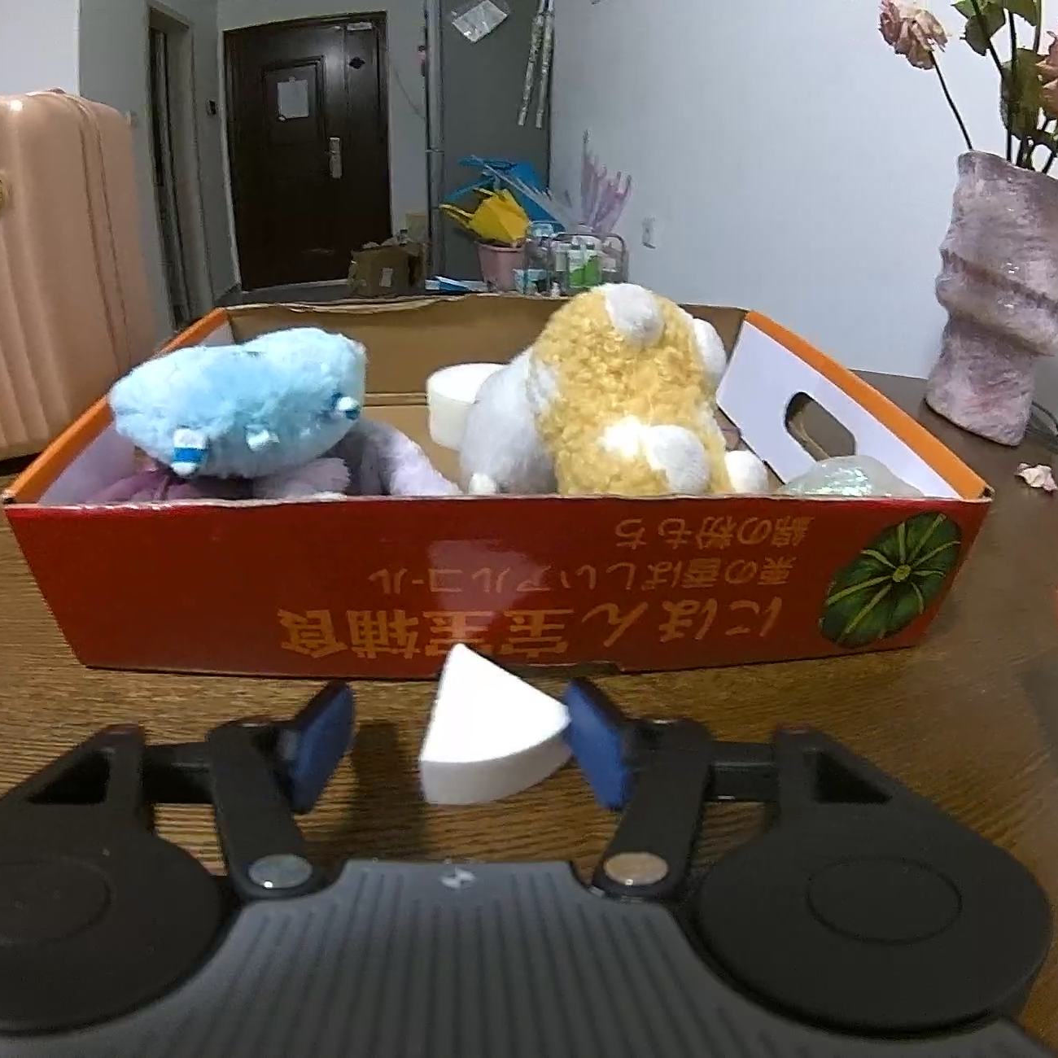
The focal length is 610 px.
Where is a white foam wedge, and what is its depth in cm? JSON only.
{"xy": [493, 740], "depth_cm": 14.6}
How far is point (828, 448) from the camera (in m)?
0.27
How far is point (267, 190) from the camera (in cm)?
375.7
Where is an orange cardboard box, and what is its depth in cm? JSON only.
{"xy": [366, 585], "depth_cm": 16.2}
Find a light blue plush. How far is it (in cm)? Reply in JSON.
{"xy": [253, 409], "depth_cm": 16.4}
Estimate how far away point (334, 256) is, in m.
4.16
